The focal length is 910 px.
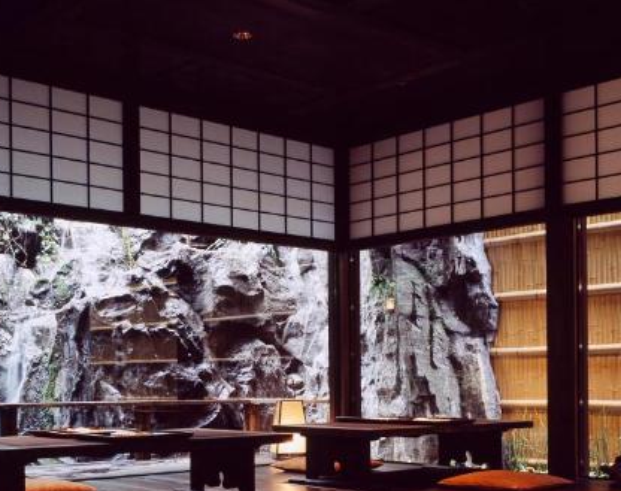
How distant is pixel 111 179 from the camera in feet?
21.4

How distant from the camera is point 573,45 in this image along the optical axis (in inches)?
225

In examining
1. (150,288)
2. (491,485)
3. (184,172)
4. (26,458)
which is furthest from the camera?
(150,288)

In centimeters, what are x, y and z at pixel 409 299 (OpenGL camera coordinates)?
(116, -63, -1051)

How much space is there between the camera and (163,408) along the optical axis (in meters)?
10.9

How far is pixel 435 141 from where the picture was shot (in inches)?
285

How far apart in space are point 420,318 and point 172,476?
4.54m

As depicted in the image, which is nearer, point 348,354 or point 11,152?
point 11,152

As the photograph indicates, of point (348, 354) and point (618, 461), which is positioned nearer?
point (618, 461)

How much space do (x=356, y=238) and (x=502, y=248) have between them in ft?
4.94

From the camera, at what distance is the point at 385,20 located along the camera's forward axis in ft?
17.3

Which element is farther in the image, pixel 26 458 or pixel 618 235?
pixel 618 235

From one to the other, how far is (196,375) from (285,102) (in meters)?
5.44

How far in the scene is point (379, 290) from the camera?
1102 cm

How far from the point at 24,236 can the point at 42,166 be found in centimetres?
663

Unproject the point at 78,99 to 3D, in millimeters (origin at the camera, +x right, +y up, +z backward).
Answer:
(-1575, 975, -6417)

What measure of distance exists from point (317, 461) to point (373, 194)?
260 centimetres

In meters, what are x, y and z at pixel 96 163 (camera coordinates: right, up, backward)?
(-1.48, 0.55, -6.47)

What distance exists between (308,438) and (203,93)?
2.61 meters

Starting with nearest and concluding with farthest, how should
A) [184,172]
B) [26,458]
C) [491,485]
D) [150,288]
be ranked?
[26,458], [491,485], [184,172], [150,288]

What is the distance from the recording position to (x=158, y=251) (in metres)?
12.1

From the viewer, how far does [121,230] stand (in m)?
12.2

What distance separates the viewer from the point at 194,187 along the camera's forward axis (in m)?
7.00
